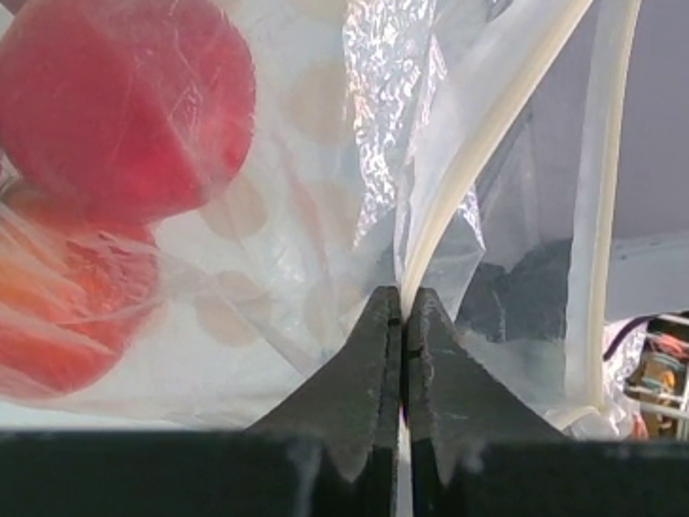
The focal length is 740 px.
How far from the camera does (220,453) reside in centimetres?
3.6

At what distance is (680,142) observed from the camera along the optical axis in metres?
0.818

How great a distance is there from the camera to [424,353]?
10.8 cm

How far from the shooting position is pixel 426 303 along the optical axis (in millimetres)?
133

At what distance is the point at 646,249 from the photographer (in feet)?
1.806

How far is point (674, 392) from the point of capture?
3.518 metres

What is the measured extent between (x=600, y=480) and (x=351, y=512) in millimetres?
19

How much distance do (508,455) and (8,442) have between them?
2.3 centimetres

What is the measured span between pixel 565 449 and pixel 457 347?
77mm

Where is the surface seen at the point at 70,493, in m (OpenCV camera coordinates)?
(-0.012, 0.010, 0.035)

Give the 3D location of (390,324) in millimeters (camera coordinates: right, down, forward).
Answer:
(7, 11, 124)

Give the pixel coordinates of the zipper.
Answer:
(635, 2)

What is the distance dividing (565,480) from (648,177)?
0.921 metres

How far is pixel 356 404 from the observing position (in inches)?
3.52

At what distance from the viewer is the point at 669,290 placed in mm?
531
